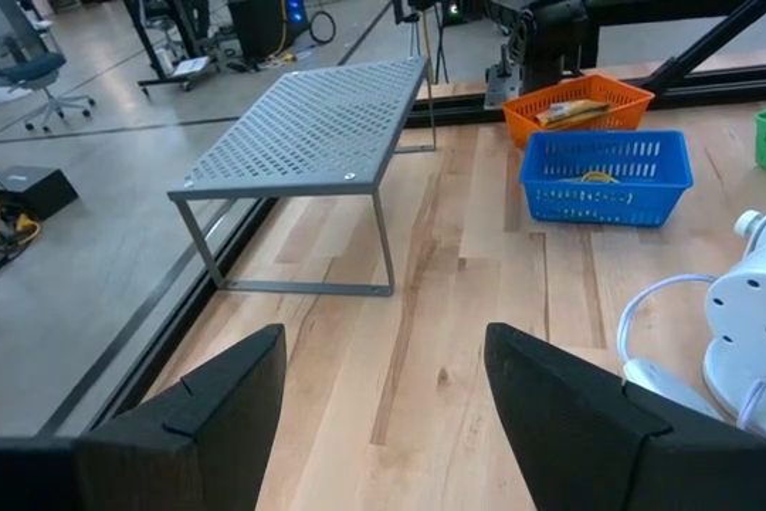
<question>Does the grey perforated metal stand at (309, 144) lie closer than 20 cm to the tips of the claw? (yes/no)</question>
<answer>No.</answer>
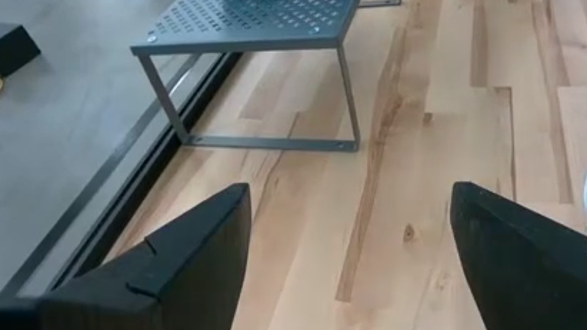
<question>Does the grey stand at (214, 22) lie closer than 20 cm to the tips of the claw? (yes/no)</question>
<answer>No.</answer>
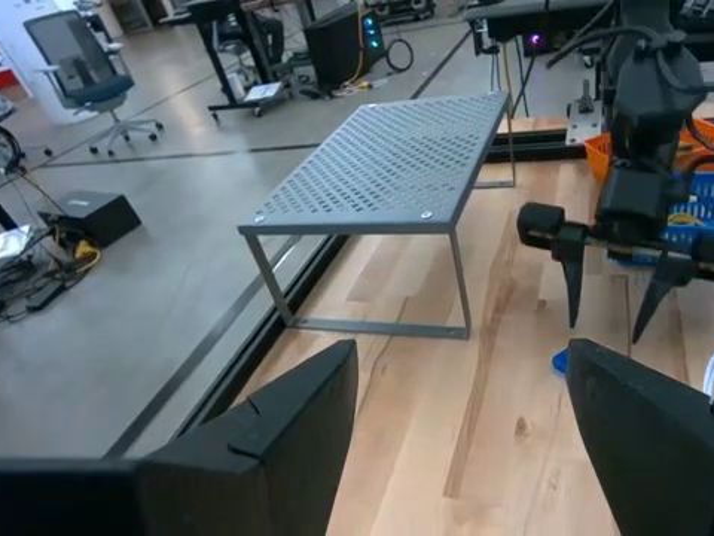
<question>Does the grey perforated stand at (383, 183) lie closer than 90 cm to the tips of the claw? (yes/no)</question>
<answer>Yes.</answer>
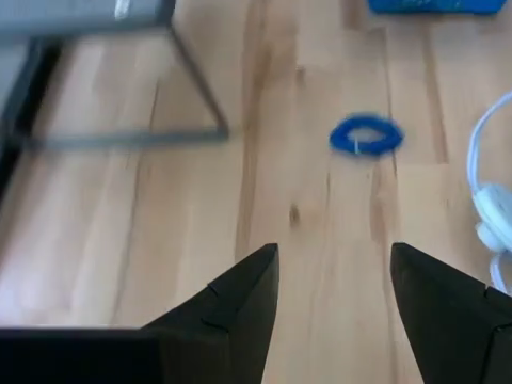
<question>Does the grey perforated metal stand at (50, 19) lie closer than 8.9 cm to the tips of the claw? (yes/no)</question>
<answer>No.</answer>
